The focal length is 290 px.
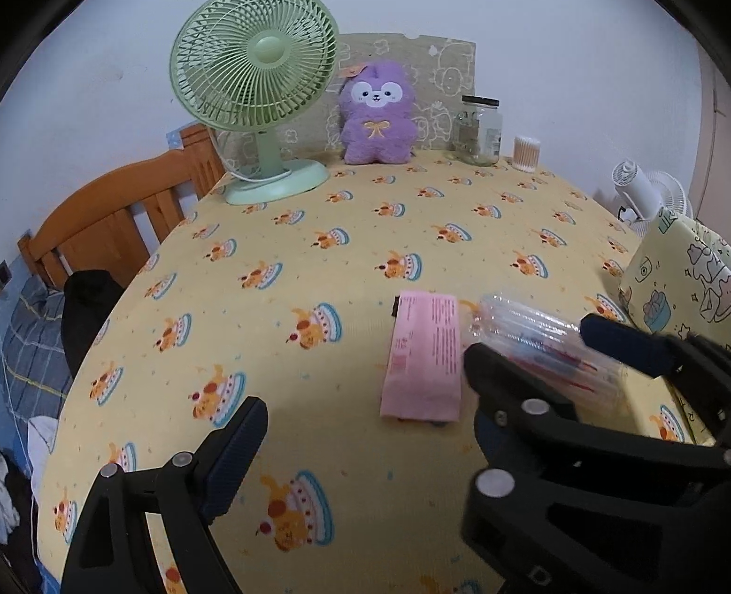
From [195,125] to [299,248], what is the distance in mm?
469

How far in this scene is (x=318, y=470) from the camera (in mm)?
115

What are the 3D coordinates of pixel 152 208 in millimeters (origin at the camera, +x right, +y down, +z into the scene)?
(-525, -233, 548)

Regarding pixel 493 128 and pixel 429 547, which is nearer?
pixel 429 547

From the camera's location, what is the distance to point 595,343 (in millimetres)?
104

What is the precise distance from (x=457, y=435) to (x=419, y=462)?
2.4 cm

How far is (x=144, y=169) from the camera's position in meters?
0.478

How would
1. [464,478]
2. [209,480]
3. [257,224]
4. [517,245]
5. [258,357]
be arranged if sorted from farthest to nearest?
1. [257,224]
2. [517,245]
3. [258,357]
4. [464,478]
5. [209,480]

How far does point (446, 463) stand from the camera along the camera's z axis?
114 mm

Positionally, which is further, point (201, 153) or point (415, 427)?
point (201, 153)

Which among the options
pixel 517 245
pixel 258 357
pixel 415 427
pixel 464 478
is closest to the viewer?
pixel 464 478

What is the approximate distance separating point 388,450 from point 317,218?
0.260 meters

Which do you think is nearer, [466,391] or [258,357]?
[466,391]

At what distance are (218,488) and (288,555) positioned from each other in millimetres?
58

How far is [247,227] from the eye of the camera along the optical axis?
31.7cm

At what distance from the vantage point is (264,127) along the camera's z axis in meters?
0.309

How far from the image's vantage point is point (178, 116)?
44.5 cm

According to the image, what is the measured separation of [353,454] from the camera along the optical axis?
0.398 feet

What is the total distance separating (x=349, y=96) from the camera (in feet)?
1.451

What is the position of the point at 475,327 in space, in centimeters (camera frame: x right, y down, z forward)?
(7.1, 1.9, 17.6)

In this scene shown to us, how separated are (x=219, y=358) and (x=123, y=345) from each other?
0.370 feet

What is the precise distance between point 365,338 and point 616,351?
0.143 metres

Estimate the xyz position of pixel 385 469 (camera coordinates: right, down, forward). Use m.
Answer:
(0.009, 0.078, 0.115)
